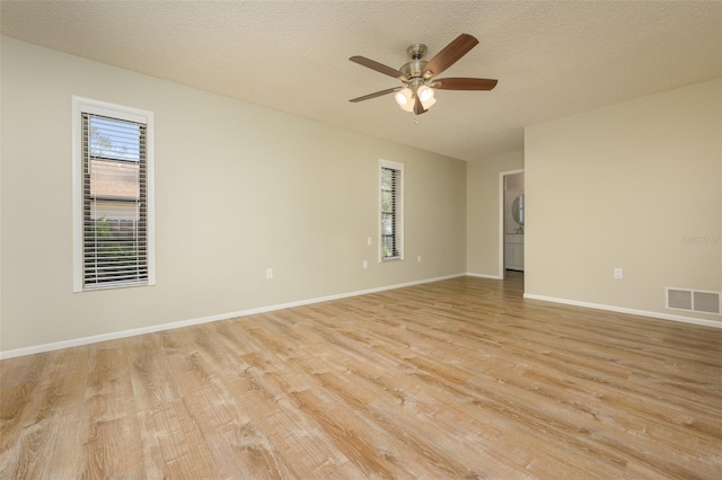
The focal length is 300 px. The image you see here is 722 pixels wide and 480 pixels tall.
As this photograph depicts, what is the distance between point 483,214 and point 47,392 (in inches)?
283

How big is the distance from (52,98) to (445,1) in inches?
137

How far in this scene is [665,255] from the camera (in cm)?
369

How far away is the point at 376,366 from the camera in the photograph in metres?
2.41

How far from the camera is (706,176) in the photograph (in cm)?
342

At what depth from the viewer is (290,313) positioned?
156 inches

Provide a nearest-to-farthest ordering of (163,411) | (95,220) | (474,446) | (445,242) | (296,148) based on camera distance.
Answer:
(474,446) → (163,411) → (95,220) → (296,148) → (445,242)

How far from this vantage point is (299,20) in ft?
7.77

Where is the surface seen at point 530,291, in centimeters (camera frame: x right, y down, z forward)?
(270, 81, 482)

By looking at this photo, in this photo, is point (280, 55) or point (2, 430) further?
point (280, 55)

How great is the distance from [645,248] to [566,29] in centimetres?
296

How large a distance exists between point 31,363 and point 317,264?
3019 millimetres

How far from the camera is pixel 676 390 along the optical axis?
2.03m

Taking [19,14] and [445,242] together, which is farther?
[445,242]

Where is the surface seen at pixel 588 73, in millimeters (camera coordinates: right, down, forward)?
(2366, -1732, 3160)

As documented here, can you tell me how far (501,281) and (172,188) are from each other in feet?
20.1

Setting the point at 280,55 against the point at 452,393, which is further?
the point at 280,55

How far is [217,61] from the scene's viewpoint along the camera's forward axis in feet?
9.64

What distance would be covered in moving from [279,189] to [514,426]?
3.63 meters

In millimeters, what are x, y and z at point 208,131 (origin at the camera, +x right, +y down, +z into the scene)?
(-1815, -1293, 3605)

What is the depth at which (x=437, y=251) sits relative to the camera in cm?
660

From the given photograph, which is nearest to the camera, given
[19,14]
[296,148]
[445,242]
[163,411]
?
[163,411]

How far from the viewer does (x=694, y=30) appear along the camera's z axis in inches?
97.7
